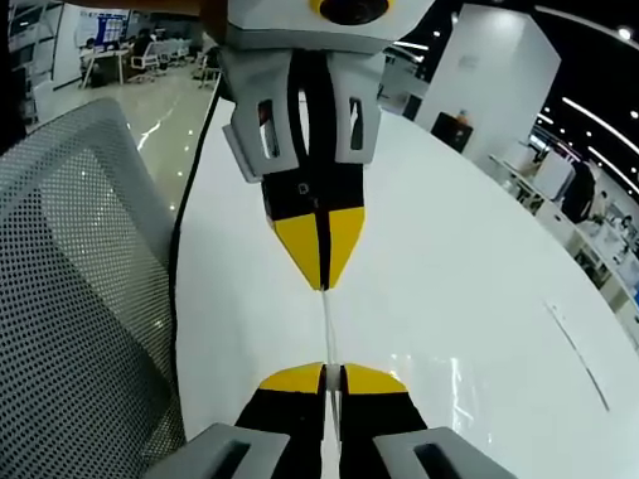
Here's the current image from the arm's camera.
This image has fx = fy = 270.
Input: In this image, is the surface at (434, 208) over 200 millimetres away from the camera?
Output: yes
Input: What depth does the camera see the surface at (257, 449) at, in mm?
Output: 49 millimetres
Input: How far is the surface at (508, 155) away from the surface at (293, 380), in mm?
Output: 2298 millimetres
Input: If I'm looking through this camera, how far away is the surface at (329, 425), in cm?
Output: 15.3 centimetres
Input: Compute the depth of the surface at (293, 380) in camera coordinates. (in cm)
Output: 8.8 centimetres
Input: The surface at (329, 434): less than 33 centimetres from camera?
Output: yes
